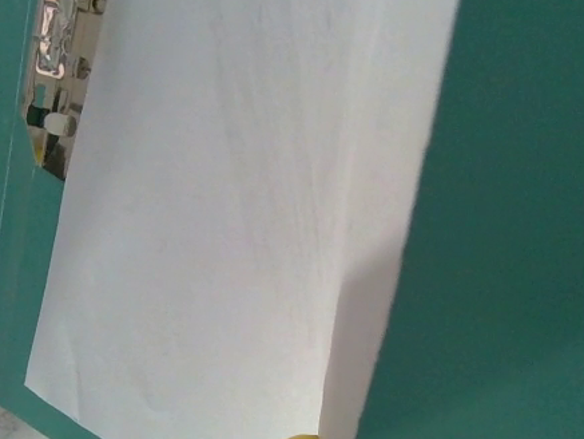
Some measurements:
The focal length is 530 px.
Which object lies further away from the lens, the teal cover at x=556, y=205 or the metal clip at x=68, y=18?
The metal clip.
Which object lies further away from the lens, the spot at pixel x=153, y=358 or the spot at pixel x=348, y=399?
The spot at pixel x=153, y=358.
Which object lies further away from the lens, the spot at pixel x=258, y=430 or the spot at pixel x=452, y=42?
The spot at pixel x=258, y=430.
